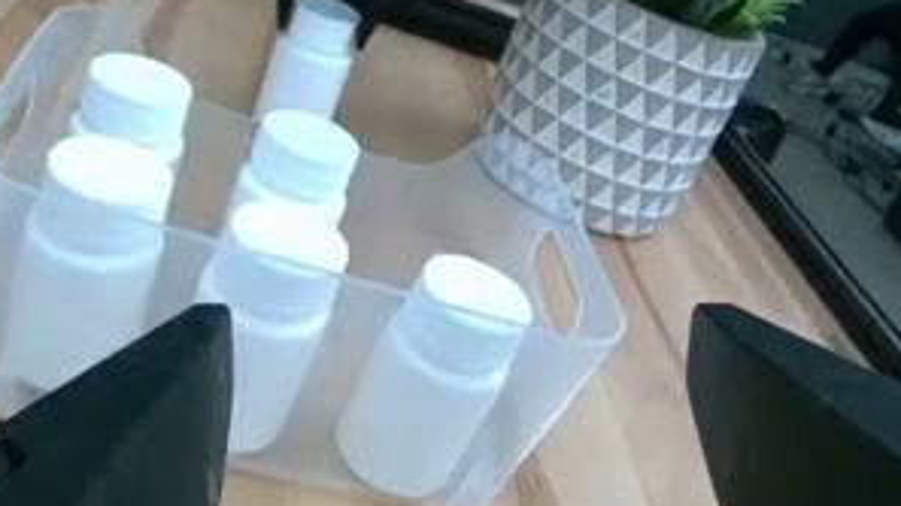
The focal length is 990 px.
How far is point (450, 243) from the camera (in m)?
0.408
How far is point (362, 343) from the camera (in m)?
0.285
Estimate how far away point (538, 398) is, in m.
0.298
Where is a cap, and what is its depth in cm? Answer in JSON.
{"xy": [468, 310], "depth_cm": 27.8}
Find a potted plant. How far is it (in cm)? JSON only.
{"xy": [635, 43], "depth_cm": 50.2}
